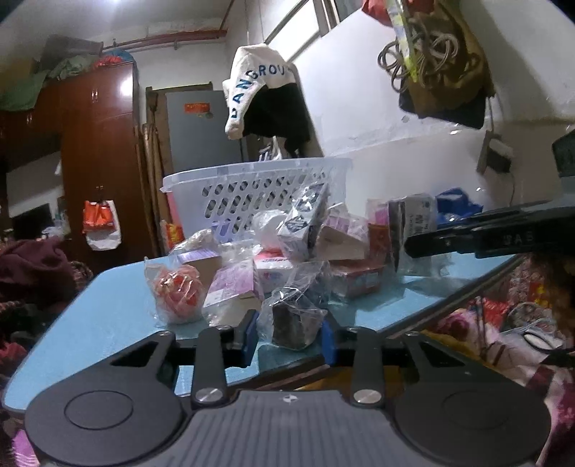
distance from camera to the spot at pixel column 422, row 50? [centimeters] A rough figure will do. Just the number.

45

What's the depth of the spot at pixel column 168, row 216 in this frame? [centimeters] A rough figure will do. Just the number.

255

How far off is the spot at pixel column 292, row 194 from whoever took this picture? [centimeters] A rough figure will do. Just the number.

36

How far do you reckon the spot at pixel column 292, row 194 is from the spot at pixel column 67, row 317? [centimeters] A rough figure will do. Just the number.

33

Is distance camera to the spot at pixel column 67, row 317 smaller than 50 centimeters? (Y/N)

Y

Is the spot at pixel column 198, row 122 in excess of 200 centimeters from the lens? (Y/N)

Y

